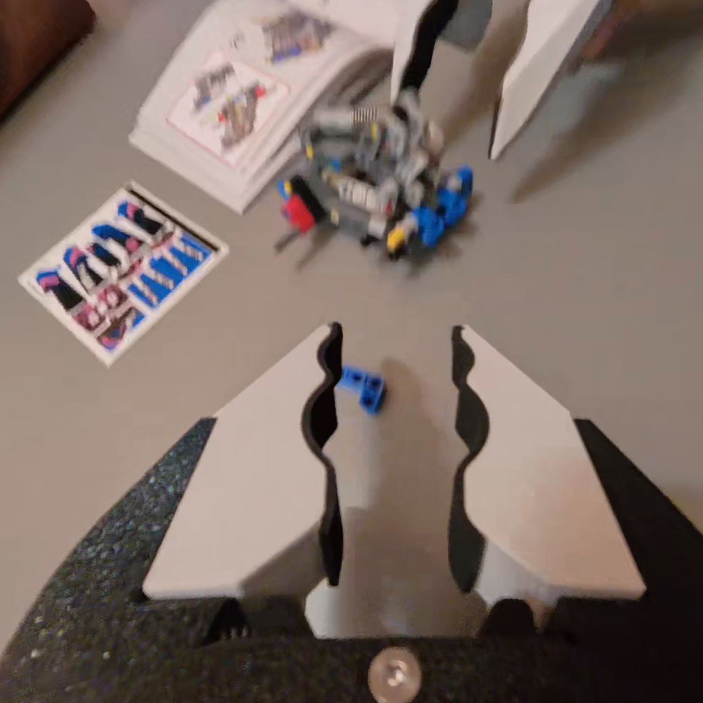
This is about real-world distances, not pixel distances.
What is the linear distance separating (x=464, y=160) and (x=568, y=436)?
182 mm

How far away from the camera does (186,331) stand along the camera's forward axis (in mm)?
215

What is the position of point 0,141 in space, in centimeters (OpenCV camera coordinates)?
(-21.8, -13.1, 31.1)

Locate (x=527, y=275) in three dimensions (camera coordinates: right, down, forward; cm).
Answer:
(7.9, -3.3, 18.9)

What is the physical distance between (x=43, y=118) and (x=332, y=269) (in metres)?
0.238

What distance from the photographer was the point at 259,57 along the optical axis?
0.856 ft

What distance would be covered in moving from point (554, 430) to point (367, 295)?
0.420ft

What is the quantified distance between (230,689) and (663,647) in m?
0.053

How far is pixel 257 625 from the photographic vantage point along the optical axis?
0.213ft

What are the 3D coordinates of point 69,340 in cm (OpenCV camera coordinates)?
(-13.3, -0.5, 22.8)

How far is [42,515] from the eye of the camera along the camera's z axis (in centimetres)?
19.0

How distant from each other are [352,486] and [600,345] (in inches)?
4.48

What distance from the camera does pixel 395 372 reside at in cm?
18.3

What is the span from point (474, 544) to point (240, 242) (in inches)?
7.89

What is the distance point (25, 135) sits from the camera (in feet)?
1.013

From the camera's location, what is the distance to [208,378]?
202 mm

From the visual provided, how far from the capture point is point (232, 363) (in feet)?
0.665

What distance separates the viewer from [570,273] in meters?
0.184
